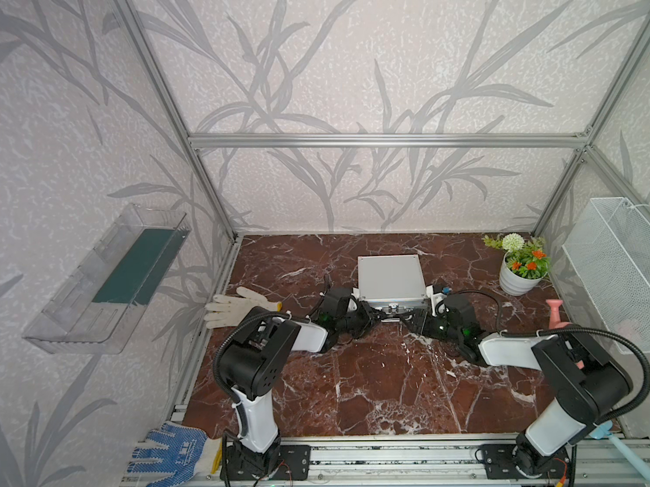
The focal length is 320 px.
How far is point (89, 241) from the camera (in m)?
0.651
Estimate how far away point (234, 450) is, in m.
0.761
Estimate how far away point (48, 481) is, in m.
0.570
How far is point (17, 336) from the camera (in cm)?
52.1
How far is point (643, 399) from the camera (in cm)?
46.7
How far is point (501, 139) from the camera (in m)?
0.963
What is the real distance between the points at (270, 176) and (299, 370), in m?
0.633
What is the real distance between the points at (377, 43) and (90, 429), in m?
1.071
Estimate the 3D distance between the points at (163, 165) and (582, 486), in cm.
131.7
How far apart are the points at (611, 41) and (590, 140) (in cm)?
25.0
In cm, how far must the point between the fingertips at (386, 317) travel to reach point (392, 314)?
3.8
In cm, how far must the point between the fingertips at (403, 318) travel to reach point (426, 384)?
18.6
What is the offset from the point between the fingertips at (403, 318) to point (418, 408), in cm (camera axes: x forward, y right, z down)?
-8.8, 3.0, 21.8
